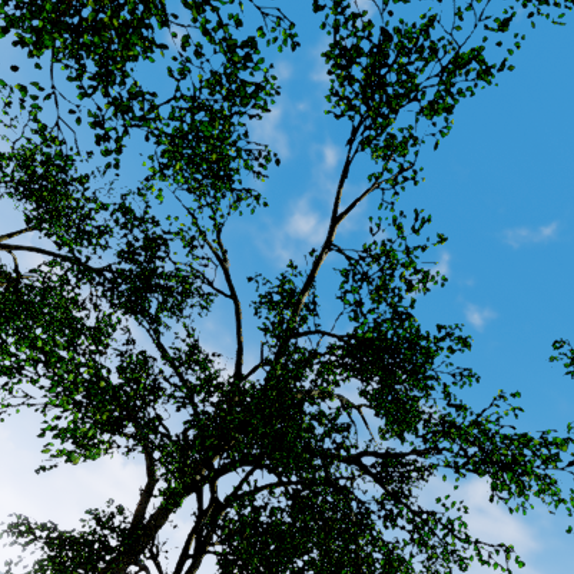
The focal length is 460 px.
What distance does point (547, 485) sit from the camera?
12315 millimetres

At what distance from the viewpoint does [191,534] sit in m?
12.2

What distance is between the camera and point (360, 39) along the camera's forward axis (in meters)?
14.9

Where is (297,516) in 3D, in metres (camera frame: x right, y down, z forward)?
(0.55, 10.83, 20.17)

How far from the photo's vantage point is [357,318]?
11.7 meters

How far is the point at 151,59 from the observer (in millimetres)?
6789

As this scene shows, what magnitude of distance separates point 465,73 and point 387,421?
546 inches

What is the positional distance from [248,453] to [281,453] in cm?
122

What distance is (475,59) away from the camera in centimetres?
1508

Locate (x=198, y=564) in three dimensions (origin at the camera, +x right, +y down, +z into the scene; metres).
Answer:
(-2.70, 8.74, 13.59)

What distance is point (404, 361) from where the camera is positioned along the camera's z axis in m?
20.2

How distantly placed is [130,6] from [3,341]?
36.0 m

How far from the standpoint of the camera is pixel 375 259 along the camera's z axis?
1681 centimetres

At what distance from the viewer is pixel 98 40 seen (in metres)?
6.36

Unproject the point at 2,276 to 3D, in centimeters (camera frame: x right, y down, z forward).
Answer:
(-2315, -20, 4202)

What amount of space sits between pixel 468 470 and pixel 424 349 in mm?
6661

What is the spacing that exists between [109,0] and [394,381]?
1736cm
